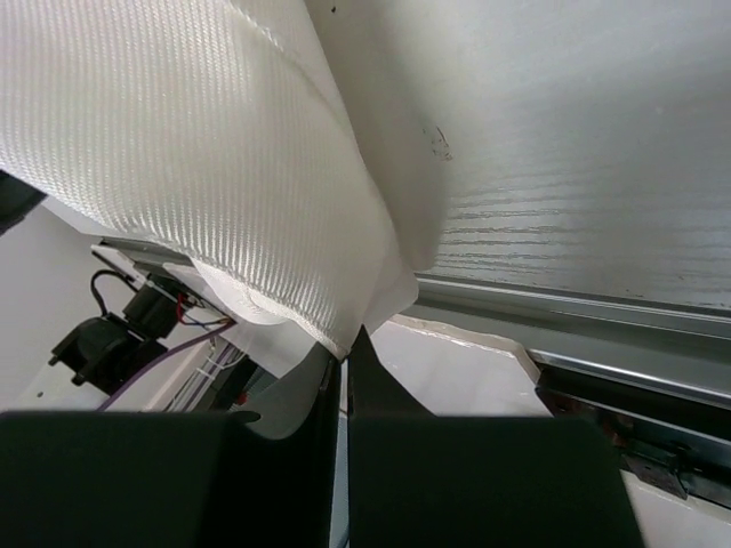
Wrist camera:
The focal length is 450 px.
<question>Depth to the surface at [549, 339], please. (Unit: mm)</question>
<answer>roughly 167 millimeters</answer>
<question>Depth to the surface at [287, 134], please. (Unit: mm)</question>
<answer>roughly 99 millimeters</answer>
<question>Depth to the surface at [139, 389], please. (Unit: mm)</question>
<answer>roughly 842 millimeters</answer>
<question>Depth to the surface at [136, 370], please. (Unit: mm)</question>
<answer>roughly 527 millimeters</answer>
